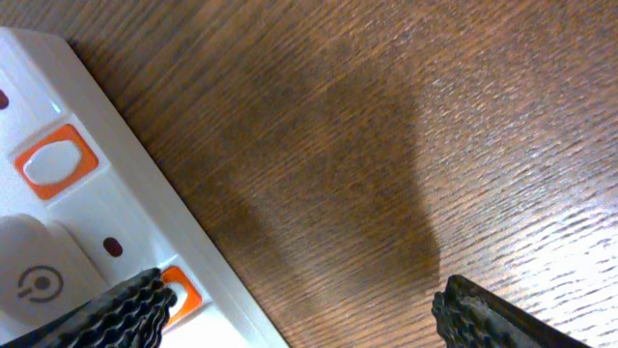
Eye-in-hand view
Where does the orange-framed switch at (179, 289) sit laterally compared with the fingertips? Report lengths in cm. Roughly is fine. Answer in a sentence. In the left-right direction, the orange-framed switch at (179, 289) is displaced from the claw by 4 cm to the left.
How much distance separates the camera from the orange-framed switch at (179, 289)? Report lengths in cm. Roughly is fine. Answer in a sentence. The image puts the orange-framed switch at (179, 289) at a depth of 10 cm.
